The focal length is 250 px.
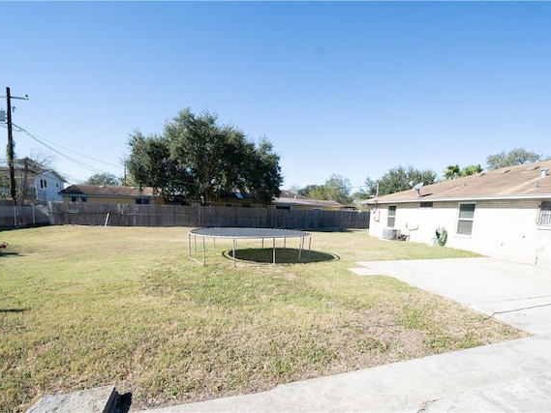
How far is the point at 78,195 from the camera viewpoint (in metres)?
24.1

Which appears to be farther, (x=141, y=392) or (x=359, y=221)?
(x=359, y=221)

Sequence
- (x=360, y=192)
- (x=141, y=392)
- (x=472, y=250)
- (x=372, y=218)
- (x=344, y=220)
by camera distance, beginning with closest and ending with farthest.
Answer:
1. (x=141, y=392)
2. (x=472, y=250)
3. (x=372, y=218)
4. (x=344, y=220)
5. (x=360, y=192)

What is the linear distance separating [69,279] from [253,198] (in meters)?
20.4

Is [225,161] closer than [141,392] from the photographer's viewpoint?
No

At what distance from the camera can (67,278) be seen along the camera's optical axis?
18.2ft

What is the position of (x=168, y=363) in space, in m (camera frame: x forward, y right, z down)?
(2.60, -1.08, 1.59)

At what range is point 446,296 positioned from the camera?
473 centimetres

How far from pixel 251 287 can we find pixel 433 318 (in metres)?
3.20

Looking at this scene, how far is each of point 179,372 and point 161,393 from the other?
0.27 m

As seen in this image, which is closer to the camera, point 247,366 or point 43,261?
point 247,366

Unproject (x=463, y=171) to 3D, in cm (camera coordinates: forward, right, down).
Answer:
(2300, 1771, -327)

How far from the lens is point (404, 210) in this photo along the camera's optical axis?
13.8 meters

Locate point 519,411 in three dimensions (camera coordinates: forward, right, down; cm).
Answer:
(195, 197, 165)

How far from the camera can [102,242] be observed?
10833mm

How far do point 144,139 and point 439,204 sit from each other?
1993 cm

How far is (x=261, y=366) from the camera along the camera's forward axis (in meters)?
2.57

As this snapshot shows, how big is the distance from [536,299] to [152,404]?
6.53 m

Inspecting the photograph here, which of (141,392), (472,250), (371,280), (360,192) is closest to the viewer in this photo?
(141,392)

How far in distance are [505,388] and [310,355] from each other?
70.7 inches

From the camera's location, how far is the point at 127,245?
10.1m

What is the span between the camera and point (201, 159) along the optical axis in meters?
18.5

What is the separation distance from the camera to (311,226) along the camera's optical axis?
2104cm
